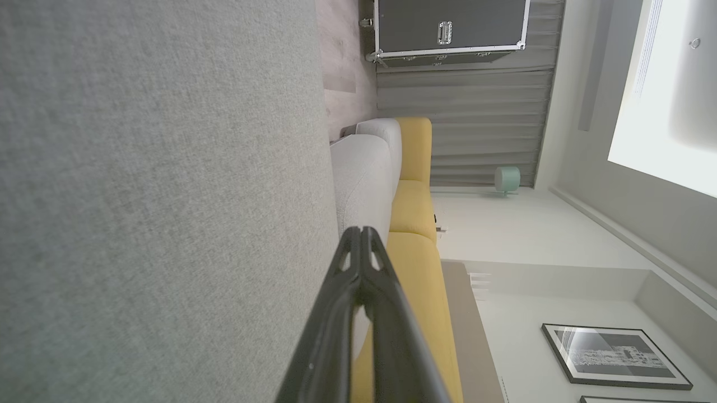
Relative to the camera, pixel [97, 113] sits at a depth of 8.9 cm.
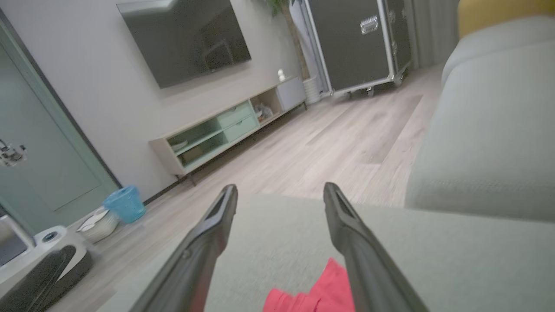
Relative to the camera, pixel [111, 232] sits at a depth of 164.3 cm.
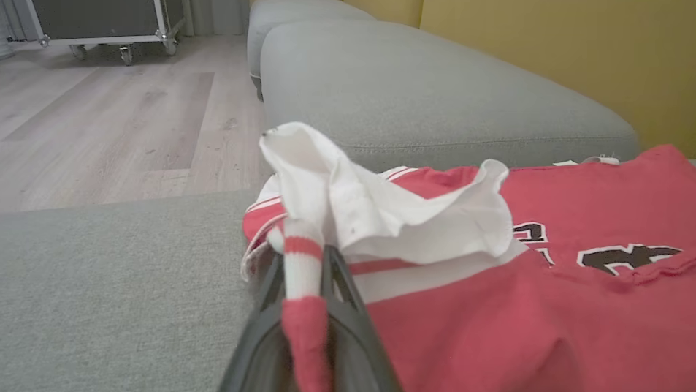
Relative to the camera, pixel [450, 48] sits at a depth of 93.2 cm.
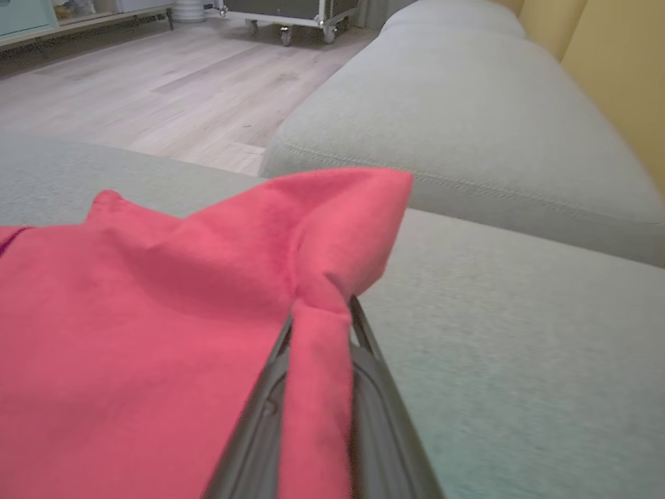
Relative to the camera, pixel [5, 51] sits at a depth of 191.0 cm.
